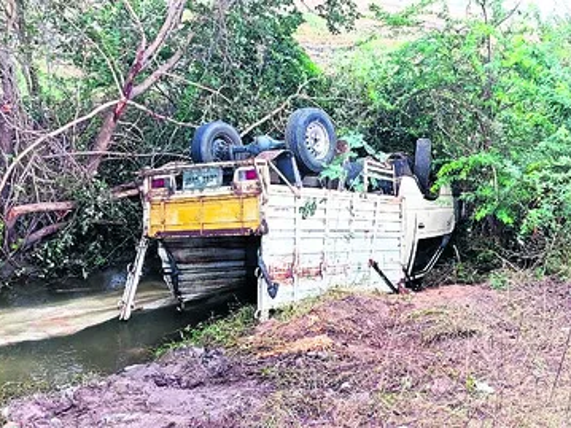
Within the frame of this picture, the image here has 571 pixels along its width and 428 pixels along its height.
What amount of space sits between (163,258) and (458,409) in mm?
5655

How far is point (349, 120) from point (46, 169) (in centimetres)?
518

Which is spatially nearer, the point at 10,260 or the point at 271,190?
the point at 271,190

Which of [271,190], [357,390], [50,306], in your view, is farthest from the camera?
[50,306]

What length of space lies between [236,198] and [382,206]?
2666 millimetres

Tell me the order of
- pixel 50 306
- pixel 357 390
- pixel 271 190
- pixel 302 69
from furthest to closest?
pixel 302 69 → pixel 50 306 → pixel 271 190 → pixel 357 390

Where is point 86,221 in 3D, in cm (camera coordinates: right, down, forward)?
(-315, 13, 1116)

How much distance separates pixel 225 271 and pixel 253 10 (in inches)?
195

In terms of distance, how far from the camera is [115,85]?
11.7 metres

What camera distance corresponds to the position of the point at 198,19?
11.6m

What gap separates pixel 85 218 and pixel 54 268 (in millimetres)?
1157

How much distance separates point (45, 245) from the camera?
1136 cm

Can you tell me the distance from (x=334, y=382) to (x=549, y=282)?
435 centimetres

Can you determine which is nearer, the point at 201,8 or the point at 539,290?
the point at 539,290

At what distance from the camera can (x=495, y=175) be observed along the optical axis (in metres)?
9.88

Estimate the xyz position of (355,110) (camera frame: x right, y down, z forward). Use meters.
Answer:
(1.30, -1.91, 12.42)

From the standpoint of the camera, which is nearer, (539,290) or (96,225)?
(539,290)

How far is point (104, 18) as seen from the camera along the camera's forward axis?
37.1 ft

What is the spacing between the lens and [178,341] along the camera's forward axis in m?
8.92

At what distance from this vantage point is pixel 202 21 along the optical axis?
11600 millimetres

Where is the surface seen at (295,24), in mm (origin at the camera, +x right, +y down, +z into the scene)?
(189, -3560, 12730)

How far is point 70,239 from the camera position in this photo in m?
11.4

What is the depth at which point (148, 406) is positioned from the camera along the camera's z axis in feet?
17.4
